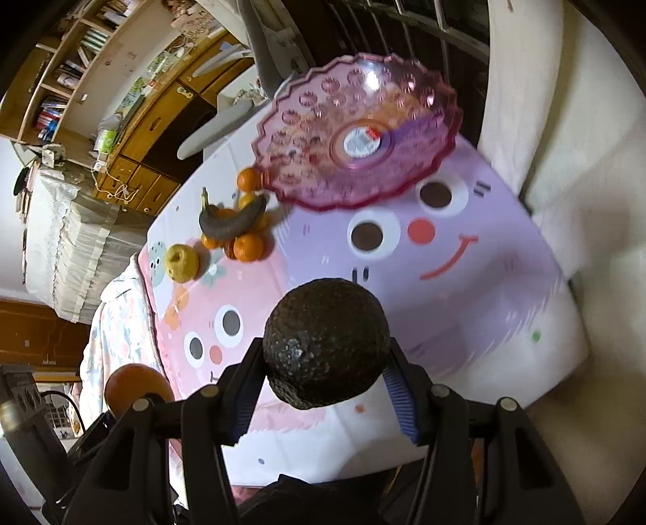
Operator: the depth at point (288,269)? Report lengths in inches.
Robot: 13.2in.
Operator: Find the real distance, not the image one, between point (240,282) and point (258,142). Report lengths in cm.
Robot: 21.2cm.
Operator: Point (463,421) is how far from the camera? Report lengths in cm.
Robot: 5.4cm.
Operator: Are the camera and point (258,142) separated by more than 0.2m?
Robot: Yes.
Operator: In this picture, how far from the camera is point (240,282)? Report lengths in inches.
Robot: 14.5in.
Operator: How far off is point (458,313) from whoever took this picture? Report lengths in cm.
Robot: 24.0cm.
